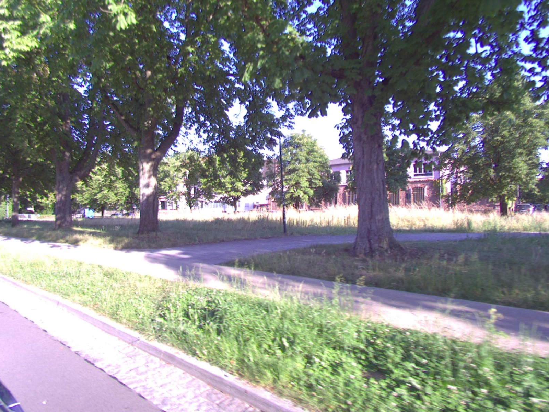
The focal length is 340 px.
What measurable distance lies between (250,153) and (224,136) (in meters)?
2.02

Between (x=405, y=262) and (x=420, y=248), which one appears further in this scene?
(x=420, y=248)

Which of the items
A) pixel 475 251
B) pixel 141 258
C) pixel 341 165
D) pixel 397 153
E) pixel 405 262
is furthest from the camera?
pixel 341 165

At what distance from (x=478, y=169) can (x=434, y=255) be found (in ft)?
74.2

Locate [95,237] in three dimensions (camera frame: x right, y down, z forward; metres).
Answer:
(-8.12, 1.37, 15.11)

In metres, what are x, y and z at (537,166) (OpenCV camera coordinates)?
(20.62, -3.02, 28.06)

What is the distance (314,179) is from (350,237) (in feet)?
84.3

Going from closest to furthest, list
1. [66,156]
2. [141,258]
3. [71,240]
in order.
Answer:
1. [141,258]
2. [71,240]
3. [66,156]

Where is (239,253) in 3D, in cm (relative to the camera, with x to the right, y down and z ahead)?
(-104, 135, 997)

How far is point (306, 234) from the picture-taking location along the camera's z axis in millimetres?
13794

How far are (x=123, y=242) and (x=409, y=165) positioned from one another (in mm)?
10356

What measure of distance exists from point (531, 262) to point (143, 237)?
12302 millimetres

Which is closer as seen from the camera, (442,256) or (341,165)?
(442,256)

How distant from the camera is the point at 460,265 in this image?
20.9ft

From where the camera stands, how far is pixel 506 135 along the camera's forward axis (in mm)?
25150

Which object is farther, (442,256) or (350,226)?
(350,226)

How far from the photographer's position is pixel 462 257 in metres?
6.91

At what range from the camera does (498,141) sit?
2688 cm

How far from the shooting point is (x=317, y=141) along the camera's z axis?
40.9 metres

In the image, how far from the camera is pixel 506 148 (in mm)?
25639

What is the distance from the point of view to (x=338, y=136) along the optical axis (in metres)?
12.4

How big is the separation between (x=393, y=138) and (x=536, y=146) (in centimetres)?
2247

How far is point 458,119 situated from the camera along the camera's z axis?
990 centimetres
